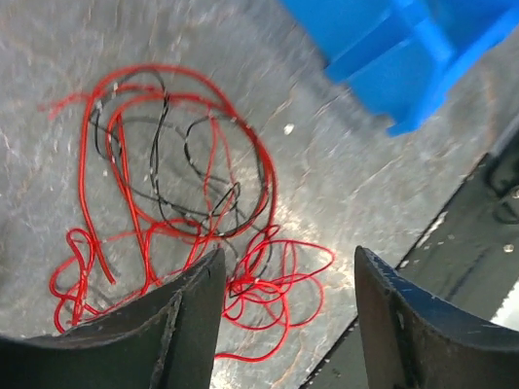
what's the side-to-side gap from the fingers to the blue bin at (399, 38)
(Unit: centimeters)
I'd say 6.4 cm to the right.
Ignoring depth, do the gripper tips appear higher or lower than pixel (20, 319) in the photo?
In the photo, the gripper tips appear higher than pixel (20, 319).
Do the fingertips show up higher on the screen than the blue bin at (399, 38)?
No.
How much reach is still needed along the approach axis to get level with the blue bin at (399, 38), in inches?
5.3 in in the pointing direction.
